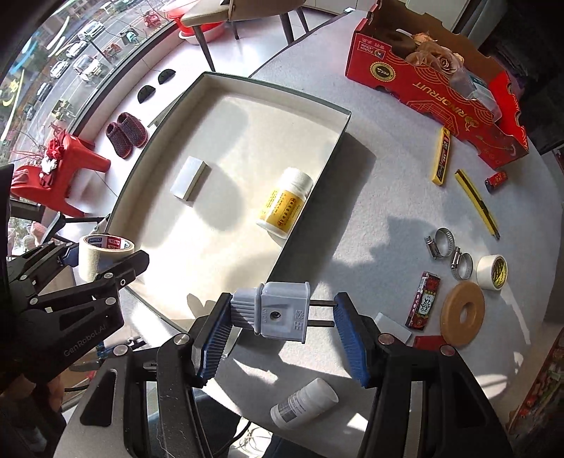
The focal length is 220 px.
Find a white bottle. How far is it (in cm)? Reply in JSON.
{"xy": [279, 215], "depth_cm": 18.8}
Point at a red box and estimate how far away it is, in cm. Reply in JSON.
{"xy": [418, 86], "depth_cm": 18.4}
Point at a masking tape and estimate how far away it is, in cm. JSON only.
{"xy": [98, 252], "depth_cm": 11.2}
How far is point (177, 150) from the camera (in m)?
0.233
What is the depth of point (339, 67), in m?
0.243
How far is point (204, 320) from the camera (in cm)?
9.0
